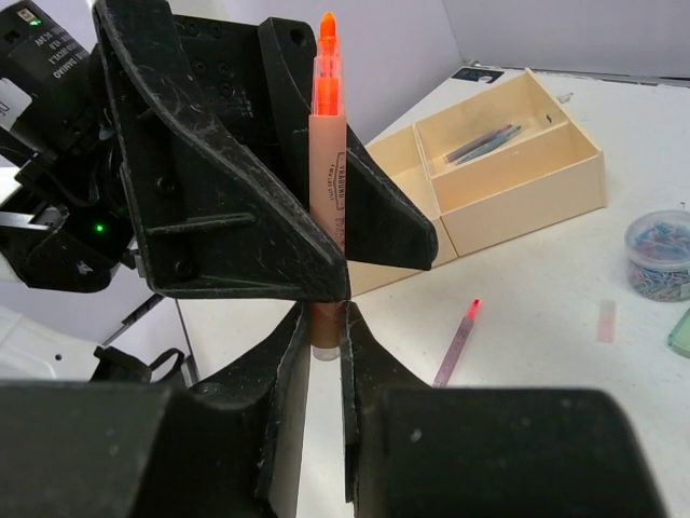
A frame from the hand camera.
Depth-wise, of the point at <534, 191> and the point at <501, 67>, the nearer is the point at <534, 191>.
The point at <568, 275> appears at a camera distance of 16.4 inches.
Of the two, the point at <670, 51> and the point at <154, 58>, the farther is the point at <670, 51>.
